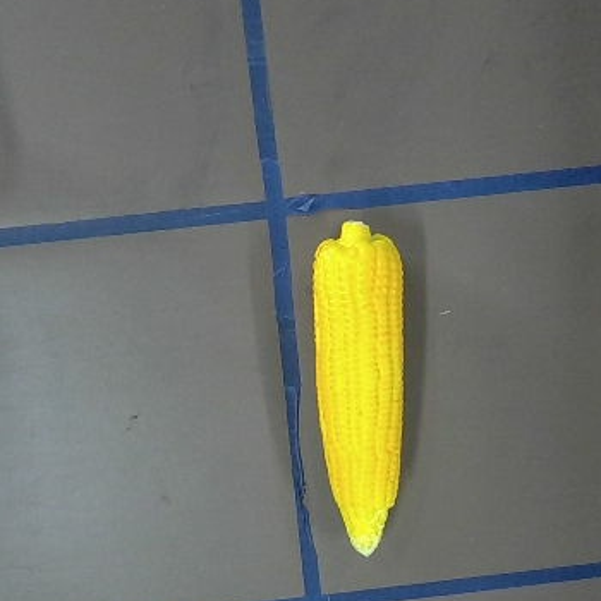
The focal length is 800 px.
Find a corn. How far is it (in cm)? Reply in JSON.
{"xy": [356, 268], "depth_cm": 40.6}
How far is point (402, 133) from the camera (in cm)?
43.9
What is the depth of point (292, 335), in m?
0.459
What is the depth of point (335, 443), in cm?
43.4
